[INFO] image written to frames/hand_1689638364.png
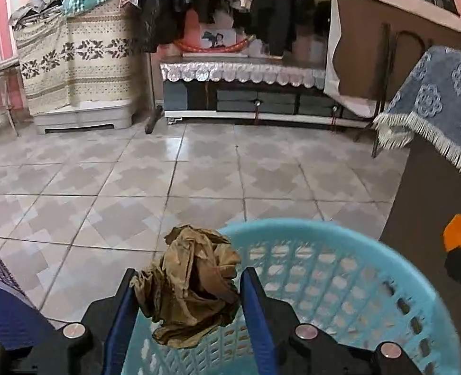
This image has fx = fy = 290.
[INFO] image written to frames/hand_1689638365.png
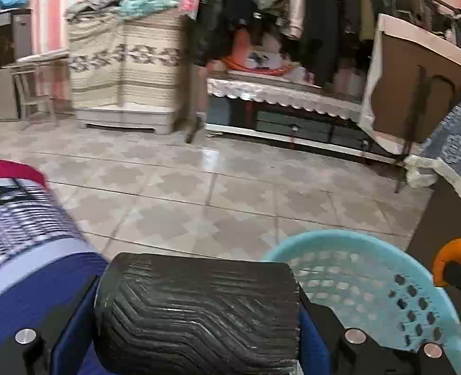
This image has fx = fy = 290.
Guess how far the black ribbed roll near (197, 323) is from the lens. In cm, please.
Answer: 8cm
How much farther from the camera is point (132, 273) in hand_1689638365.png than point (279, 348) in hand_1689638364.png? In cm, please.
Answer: 2cm
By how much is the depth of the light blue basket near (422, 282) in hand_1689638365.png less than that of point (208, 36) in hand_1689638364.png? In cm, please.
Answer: 157cm
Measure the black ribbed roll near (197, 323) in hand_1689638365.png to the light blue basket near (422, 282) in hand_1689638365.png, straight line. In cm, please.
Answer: 33cm
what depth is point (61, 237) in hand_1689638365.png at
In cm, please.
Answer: 26cm
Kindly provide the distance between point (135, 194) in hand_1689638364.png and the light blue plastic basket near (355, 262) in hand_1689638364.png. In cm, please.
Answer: 103cm
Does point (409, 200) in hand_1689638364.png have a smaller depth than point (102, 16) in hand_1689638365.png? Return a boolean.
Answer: true
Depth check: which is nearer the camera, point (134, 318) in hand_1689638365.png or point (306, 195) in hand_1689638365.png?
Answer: point (134, 318) in hand_1689638365.png
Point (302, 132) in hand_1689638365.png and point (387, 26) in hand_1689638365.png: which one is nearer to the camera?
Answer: point (387, 26) in hand_1689638365.png
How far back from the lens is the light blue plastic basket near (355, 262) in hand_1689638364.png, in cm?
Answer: 25cm
